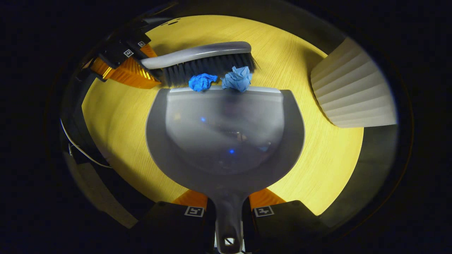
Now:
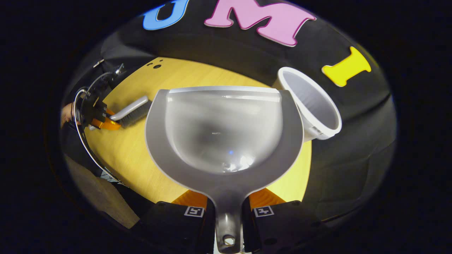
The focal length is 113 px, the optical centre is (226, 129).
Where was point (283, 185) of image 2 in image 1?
hidden
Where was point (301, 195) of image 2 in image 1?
hidden
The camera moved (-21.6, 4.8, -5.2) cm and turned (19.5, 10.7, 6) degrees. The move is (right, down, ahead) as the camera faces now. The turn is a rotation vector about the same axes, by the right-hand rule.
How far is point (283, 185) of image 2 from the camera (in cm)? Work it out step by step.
Match in image 1: hidden, so can't triangulate
Depth ~ 31.3 cm
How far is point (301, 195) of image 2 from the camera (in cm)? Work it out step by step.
Match in image 1: hidden, so can't triangulate
Depth ~ 29.7 cm
